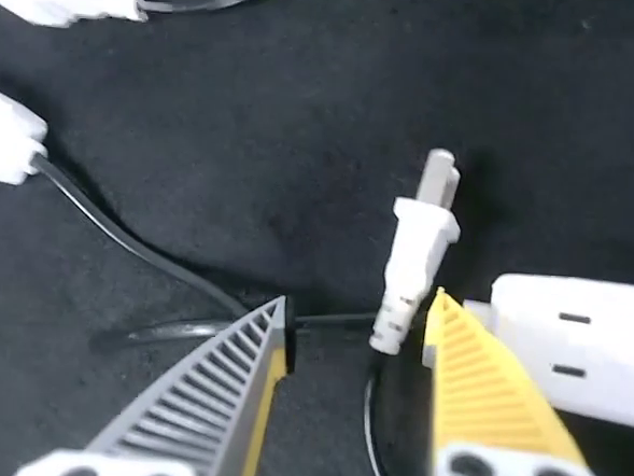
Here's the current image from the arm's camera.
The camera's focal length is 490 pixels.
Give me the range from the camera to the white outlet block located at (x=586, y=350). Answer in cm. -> 11.2 centimetres
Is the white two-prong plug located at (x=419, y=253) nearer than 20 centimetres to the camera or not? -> yes
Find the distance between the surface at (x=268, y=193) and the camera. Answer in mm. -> 158 millimetres
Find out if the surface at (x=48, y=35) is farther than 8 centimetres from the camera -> yes
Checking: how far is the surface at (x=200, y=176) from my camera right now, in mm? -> 165 millimetres
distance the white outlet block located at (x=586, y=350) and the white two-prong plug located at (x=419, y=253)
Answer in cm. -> 4.4 centimetres
